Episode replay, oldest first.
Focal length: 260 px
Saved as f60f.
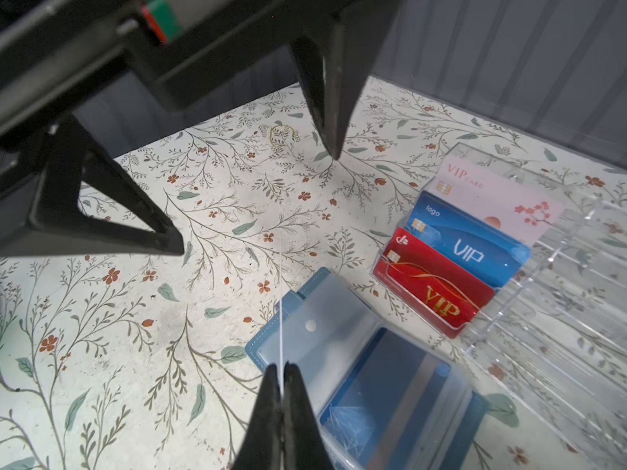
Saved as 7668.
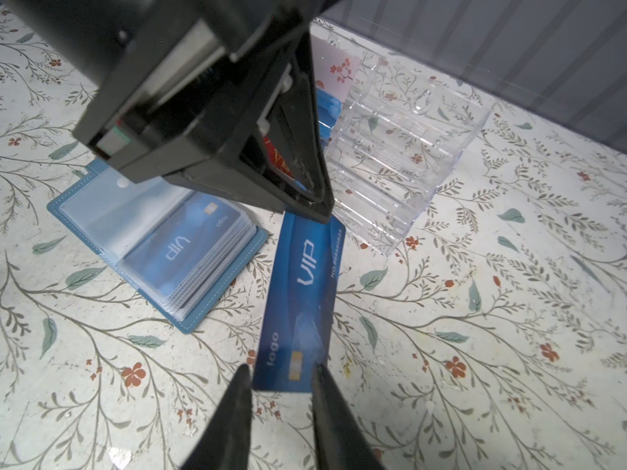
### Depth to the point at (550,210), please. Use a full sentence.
The picture puts the point at (550,210) at a depth of 33.9cm.

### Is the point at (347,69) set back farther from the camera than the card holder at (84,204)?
yep

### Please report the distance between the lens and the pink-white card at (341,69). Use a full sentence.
Seen from the camera, the pink-white card at (341,69) lies at a depth of 24.1cm.

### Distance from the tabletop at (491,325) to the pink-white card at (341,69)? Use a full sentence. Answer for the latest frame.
The Euclidean distance from the pink-white card at (341,69) to the tabletop at (491,325) measures 25.5cm.

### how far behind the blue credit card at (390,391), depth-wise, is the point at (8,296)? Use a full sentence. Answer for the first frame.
From the viewpoint, the point at (8,296) is farther than the blue credit card at (390,391) by approximately 6.5cm.

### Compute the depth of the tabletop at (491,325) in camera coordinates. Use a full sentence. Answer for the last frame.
The distance from the camera to the tabletop at (491,325) is 25.7cm.

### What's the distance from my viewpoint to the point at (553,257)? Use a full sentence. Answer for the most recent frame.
Relative to the camera, the point at (553,257) sits at a depth of 30.8cm.

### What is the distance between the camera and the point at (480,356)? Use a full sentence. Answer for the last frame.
Measured from the camera, the point at (480,356) is 24.2cm away.

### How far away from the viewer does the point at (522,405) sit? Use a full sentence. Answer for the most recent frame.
The distance from the camera to the point at (522,405) is 23.1cm.

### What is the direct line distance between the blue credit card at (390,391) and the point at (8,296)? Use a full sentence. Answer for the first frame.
Measured in 3D, the distance from the blue credit card at (390,391) to the point at (8,296) is 40.4cm.

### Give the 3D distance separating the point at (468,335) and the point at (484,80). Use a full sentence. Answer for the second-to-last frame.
The point at (484,80) lies at a distance from the point at (468,335) of about 43.0cm.

